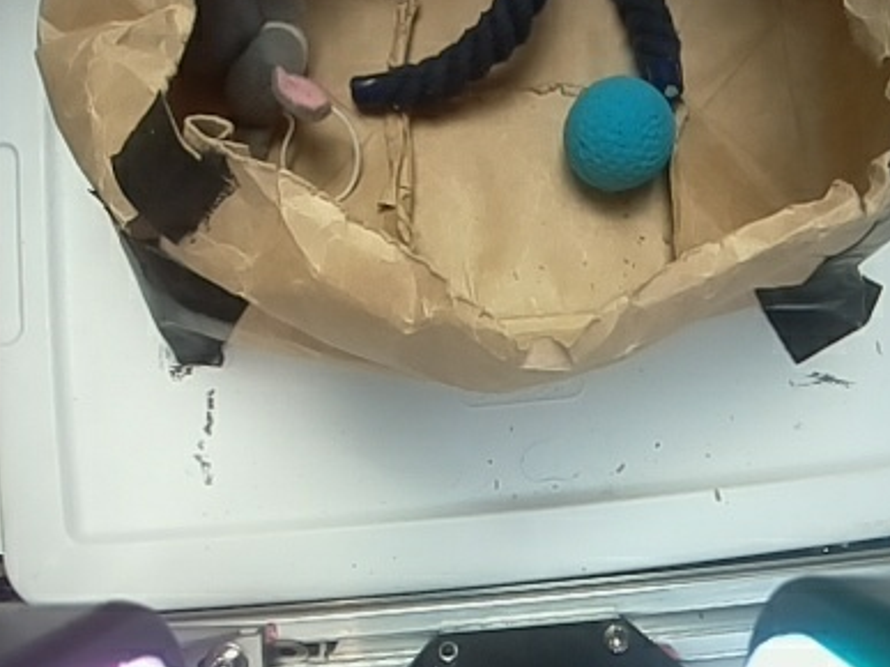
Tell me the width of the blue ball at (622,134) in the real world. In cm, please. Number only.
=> 3.9
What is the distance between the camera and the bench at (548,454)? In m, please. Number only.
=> 0.286
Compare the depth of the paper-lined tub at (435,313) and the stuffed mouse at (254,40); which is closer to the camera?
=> paper-lined tub
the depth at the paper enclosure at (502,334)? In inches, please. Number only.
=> 6.2
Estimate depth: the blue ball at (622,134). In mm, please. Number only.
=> 260
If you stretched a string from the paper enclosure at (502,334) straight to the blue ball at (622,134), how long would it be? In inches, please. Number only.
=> 5.4
